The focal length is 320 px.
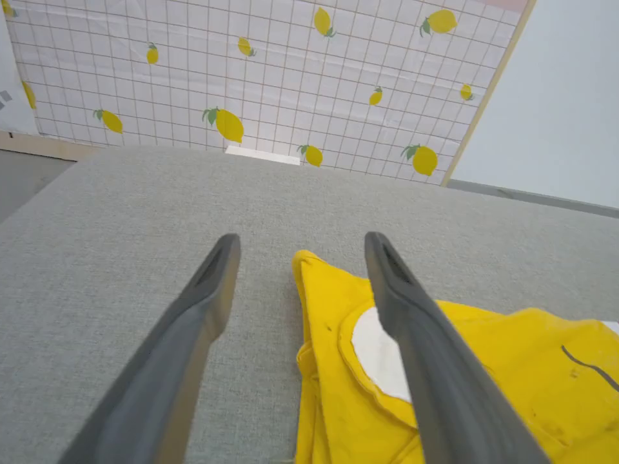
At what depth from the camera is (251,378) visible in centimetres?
19.5

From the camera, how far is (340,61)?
2.606 feet

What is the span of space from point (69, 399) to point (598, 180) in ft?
5.478

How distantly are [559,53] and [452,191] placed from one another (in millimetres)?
881

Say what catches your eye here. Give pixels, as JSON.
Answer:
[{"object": "garment", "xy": [490, 361]}]

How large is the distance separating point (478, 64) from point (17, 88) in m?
1.263

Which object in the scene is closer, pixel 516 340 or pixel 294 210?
pixel 516 340

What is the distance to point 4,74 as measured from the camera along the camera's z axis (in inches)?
30.33

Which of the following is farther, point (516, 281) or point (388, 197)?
point (388, 197)

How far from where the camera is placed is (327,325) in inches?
8.15

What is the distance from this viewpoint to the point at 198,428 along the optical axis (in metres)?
0.168

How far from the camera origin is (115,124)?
876mm

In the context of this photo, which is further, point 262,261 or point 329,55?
point 329,55

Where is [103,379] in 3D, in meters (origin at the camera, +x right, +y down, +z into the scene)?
(-0.120, 0.086, 0.175)

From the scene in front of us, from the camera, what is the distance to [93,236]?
0.262 metres

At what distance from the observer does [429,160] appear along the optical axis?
974 millimetres

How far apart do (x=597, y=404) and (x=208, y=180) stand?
15.07 inches

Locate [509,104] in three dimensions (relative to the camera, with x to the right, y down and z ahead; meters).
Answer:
(0.660, -0.424, 1.047)
